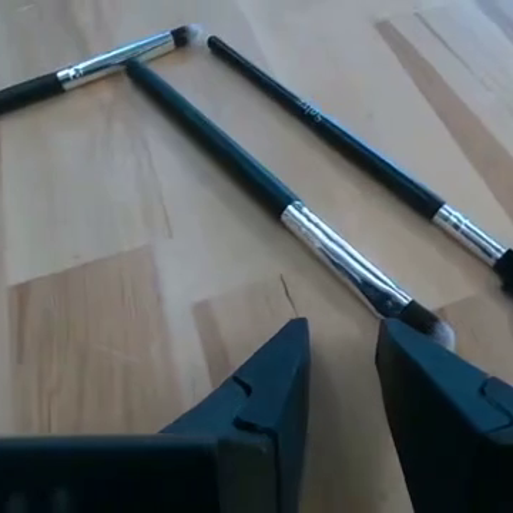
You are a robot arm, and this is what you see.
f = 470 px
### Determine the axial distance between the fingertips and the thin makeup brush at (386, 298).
5 mm

